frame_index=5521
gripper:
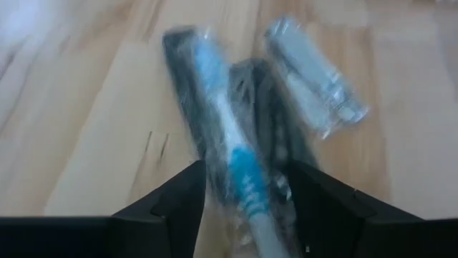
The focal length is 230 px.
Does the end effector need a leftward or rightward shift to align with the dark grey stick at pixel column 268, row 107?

right

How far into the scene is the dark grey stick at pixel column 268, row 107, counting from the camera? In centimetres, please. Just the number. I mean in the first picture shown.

12.6

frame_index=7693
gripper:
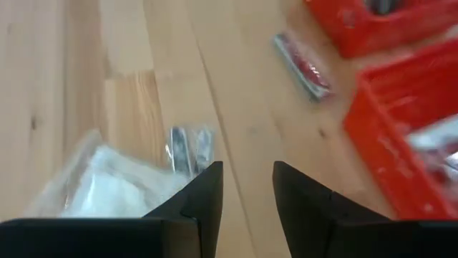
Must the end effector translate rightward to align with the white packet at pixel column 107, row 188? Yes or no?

no

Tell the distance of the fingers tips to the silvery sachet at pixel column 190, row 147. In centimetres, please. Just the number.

8.1

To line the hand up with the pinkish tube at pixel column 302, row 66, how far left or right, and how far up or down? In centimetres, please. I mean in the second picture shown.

5.3 to the right, 4.0 up

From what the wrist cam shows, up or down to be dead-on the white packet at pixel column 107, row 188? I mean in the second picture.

down

